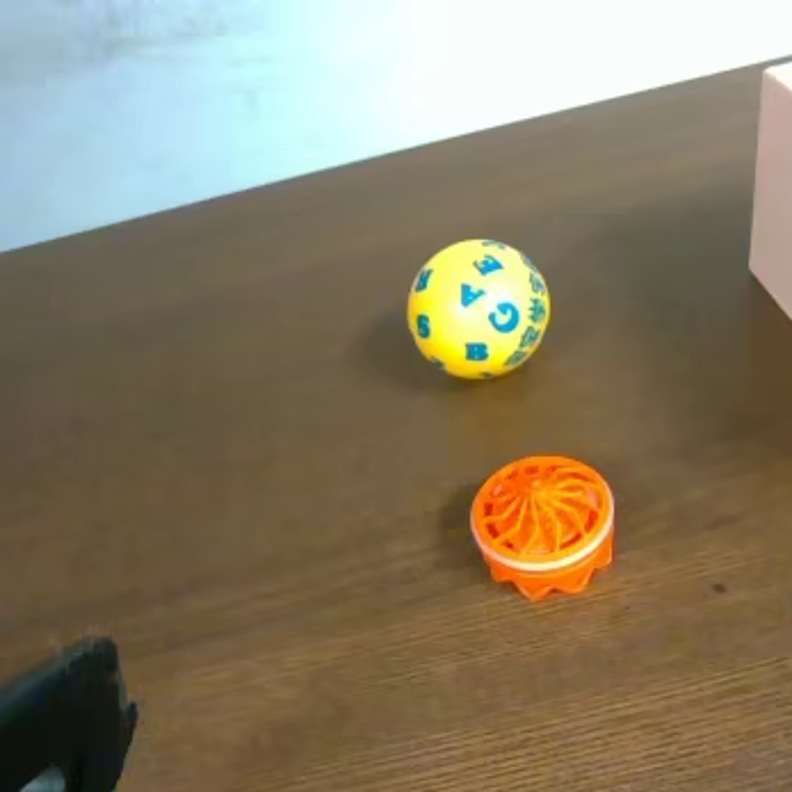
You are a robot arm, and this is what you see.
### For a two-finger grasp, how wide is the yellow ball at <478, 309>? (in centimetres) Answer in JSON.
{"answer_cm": 6.5}

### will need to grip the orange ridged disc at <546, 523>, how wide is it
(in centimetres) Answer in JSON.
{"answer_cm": 5.0}

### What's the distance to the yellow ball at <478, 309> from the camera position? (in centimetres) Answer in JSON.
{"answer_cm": 31.8}

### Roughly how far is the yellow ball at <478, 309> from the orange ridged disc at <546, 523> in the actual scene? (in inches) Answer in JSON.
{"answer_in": 4.1}

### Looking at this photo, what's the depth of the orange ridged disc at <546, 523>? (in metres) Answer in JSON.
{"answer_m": 0.261}

